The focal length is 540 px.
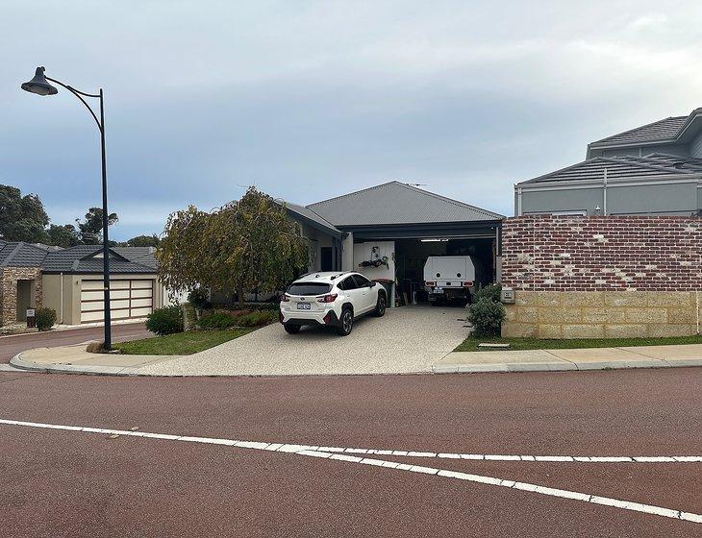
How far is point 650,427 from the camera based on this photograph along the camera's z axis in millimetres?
6156

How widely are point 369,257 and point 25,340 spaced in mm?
15495

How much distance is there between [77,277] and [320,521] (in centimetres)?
3169

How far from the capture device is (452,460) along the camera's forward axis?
17.4 ft

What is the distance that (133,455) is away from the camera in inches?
229

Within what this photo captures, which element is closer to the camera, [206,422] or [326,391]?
[206,422]

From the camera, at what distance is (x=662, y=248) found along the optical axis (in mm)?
12750

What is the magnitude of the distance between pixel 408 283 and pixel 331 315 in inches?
398

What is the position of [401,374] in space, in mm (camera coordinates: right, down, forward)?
(959, 2000, 10195)

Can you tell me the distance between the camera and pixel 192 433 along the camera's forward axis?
21.6 ft

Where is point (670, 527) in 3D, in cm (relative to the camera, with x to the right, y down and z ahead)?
(225, 182, 378)

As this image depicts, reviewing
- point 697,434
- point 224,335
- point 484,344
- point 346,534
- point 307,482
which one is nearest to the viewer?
point 346,534

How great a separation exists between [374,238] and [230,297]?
5.93 metres

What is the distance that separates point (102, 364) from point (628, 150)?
2341cm

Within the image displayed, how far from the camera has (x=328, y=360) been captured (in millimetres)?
11680

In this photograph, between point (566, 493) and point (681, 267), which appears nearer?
point (566, 493)

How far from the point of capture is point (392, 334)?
14.3 meters

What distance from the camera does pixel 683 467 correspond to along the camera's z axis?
4.92 metres

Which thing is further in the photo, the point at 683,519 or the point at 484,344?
the point at 484,344

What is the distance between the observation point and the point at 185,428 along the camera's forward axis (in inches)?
269

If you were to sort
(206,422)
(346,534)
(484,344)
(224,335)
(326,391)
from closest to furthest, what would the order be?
(346,534)
(206,422)
(326,391)
(484,344)
(224,335)

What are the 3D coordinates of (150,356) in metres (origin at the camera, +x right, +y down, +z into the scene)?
(-4.94, 2.17, 13.22)

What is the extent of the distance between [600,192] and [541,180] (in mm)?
1947
